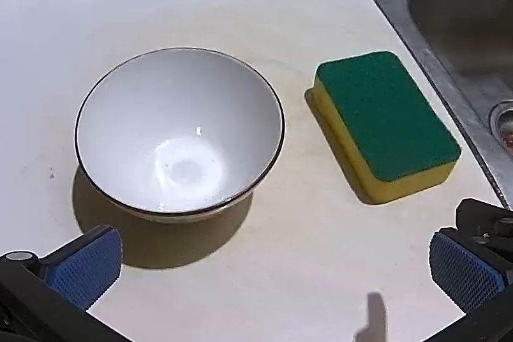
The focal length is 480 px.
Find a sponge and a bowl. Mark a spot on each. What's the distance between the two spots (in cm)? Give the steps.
Sponge: pixel (398, 147), depth ~ 30.9 cm
Bowl: pixel (178, 132), depth ~ 31.4 cm
Difference in the image plane ~ 14.6 cm
Depth difference = 31.4 - 30.9 = 0.5 cm
Distance = sqrt(difference in the image plane**2 + depth difference**2) = sqrt(14.6**2 + 0.5**2) = 14.6 cm
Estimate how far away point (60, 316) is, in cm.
7.3
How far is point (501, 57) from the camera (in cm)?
62.8
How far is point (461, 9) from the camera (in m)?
0.570
